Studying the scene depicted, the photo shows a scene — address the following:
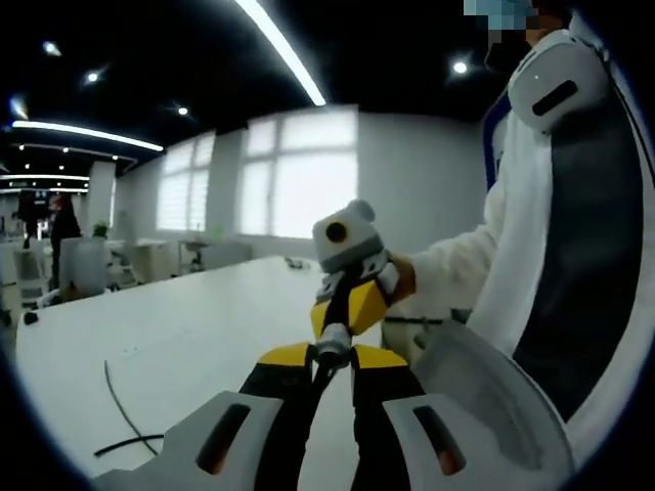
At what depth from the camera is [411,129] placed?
2170mm

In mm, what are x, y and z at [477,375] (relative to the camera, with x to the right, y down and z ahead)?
(171, 151, 175)

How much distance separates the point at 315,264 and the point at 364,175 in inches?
46.71

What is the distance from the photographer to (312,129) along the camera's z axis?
2.445 meters

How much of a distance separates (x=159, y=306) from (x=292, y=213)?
2065mm

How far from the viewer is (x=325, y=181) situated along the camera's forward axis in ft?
8.095

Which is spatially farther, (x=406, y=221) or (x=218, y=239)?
(x=218, y=239)

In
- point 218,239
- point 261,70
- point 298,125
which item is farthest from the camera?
point 218,239

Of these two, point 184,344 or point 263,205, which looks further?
point 263,205

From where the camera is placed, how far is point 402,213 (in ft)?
7.516

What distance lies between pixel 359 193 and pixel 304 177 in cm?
70.3

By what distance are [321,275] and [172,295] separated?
98.3cm

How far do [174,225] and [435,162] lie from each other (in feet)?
13.520

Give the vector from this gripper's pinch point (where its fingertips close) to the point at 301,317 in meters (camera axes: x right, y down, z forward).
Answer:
(-0.112, 0.207, 0.660)

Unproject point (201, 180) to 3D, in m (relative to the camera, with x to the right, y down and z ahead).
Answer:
(-2.056, -1.053, 2.888)

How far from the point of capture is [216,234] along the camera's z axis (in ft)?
9.449

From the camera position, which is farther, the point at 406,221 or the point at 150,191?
the point at 150,191

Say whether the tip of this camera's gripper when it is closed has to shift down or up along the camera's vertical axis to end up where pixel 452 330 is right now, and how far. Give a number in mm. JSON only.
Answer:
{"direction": "down", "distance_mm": 60}

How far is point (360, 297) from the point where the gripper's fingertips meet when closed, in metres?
0.044

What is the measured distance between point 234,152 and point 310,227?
1.623 meters

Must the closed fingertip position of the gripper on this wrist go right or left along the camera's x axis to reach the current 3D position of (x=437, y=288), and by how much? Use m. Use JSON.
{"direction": "right", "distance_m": 0.171}

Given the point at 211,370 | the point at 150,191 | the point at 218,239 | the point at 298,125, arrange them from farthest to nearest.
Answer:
the point at 150,191 → the point at 218,239 → the point at 298,125 → the point at 211,370

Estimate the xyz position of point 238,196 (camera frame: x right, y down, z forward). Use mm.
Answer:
(-1260, -687, 2743)

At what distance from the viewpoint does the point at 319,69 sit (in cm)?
185.3

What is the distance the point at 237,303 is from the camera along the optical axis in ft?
2.774

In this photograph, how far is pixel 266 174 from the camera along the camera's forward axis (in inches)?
103.47

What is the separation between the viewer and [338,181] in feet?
7.991
